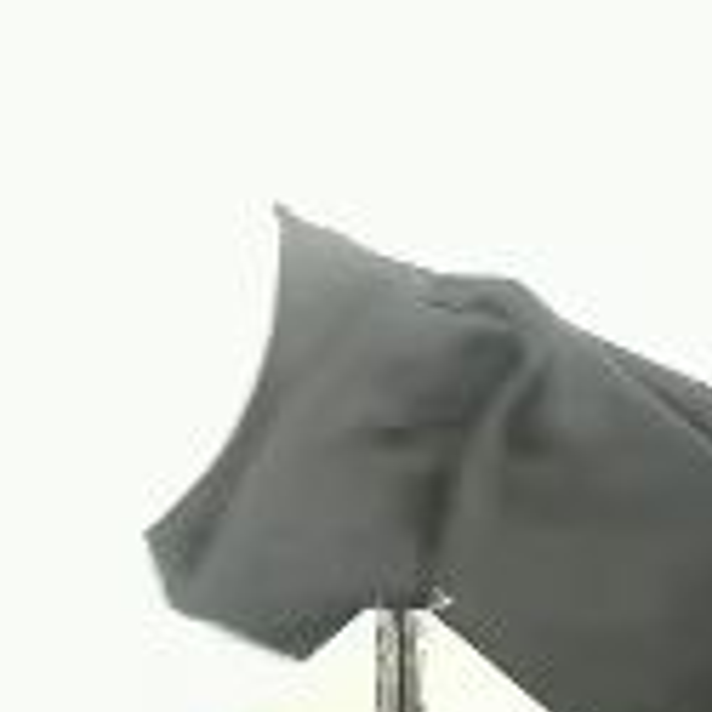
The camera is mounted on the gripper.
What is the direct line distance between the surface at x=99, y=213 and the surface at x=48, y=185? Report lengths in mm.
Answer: 19 mm
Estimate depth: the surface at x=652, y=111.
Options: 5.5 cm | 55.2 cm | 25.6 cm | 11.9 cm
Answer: 55.2 cm
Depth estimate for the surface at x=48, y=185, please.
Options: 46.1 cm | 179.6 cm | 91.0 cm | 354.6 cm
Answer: 46.1 cm
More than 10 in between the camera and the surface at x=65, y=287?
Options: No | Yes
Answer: Yes
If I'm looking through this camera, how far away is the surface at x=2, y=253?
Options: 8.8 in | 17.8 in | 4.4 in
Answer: 17.8 in
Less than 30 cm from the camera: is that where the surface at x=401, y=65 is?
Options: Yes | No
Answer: No
